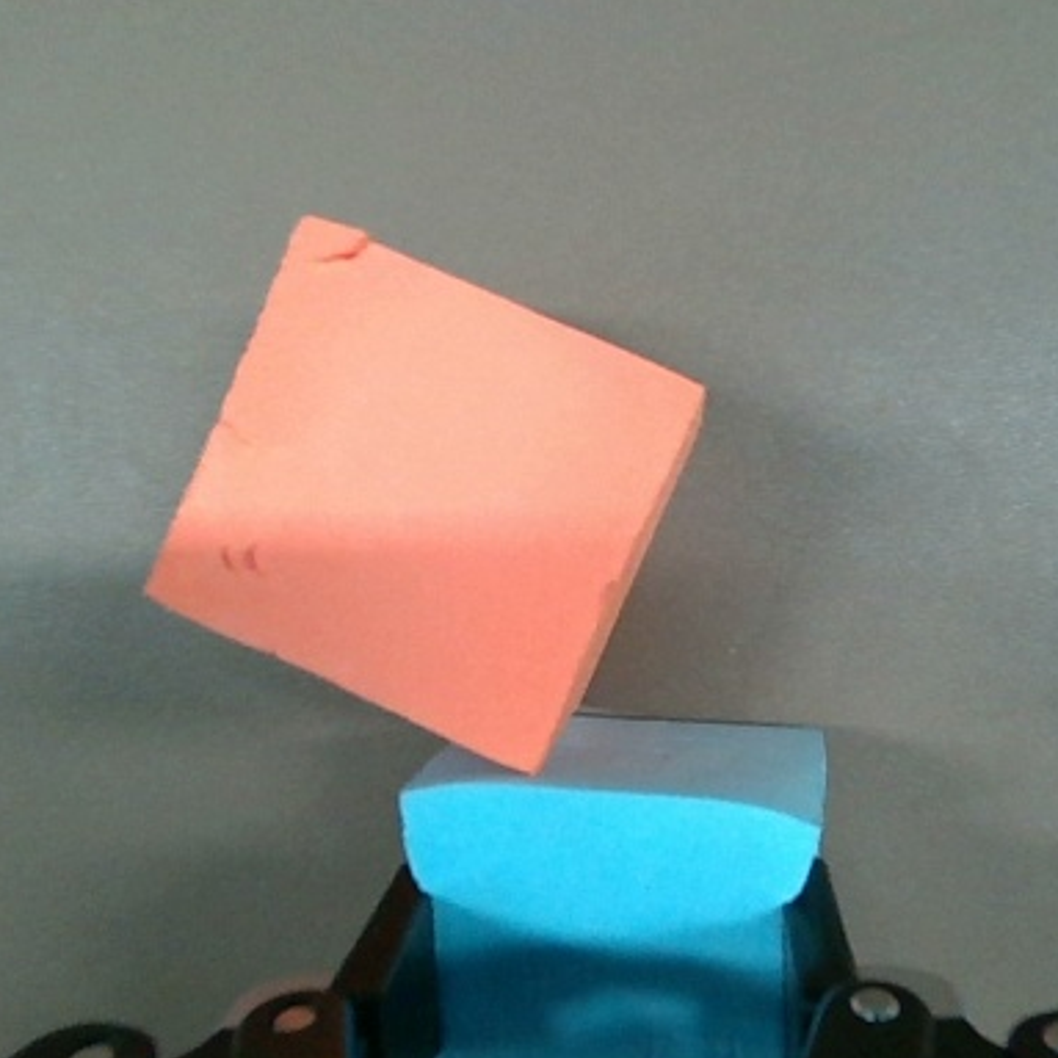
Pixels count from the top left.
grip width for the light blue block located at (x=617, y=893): 6 centimeters.
